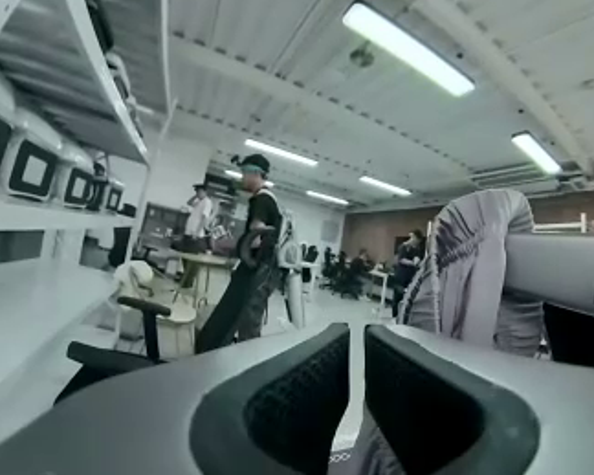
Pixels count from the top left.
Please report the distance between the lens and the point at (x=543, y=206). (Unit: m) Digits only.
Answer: 3.4
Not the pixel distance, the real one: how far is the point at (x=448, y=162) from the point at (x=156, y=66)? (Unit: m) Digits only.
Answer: 4.1
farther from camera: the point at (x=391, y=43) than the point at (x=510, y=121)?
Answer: nope
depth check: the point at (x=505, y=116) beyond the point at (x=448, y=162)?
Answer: nope
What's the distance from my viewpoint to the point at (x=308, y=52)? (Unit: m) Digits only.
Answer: 2.3
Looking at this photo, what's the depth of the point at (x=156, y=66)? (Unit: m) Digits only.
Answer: 1.3
